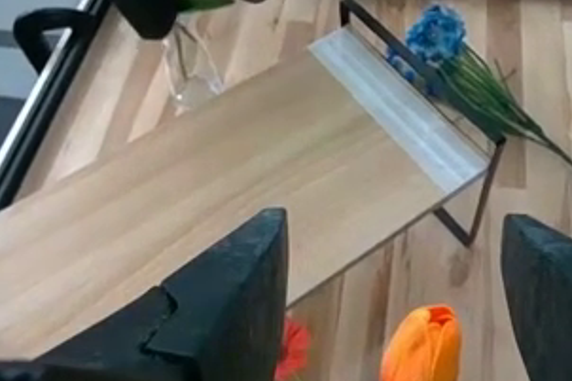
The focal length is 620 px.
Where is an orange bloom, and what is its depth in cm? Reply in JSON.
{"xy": [423, 353], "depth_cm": 25.4}
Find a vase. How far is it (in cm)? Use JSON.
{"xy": [196, 82], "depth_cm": 73.6}
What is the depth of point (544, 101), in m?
0.713
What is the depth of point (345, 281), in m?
0.593
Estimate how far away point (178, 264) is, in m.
0.447
